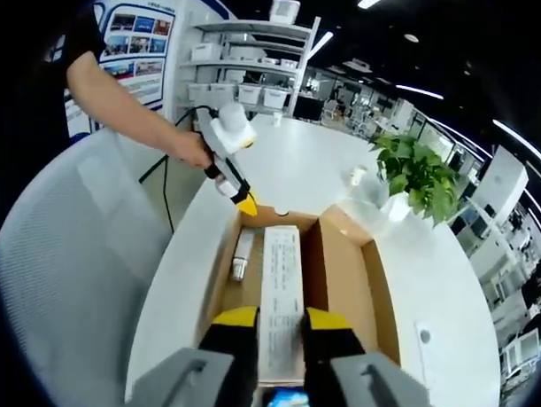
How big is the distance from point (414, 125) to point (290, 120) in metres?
5.674

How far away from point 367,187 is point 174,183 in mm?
1789

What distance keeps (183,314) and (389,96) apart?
696.1 cm

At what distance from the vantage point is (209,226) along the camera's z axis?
0.411 m

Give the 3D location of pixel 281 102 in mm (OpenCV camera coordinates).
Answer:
(109, -1216, 2006)

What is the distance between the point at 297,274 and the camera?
12.1 centimetres

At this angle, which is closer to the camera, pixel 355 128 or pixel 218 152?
pixel 218 152

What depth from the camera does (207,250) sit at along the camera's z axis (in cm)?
35.8

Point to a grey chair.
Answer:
[71,250]

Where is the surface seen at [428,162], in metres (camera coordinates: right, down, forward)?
(0.456, -0.134, 0.390)

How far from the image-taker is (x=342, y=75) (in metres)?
4.655

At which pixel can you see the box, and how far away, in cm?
(341, 277), 27.8 cm

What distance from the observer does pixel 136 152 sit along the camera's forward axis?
1531 mm

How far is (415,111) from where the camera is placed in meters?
4.218

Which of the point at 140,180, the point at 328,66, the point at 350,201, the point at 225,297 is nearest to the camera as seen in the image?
the point at 225,297

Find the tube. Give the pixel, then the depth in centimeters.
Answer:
(243, 254), 33.1 centimeters

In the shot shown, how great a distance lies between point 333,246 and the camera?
0.322m

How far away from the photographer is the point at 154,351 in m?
0.178

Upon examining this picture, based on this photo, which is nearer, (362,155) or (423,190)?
(423,190)

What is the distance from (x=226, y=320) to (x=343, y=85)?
6604 millimetres
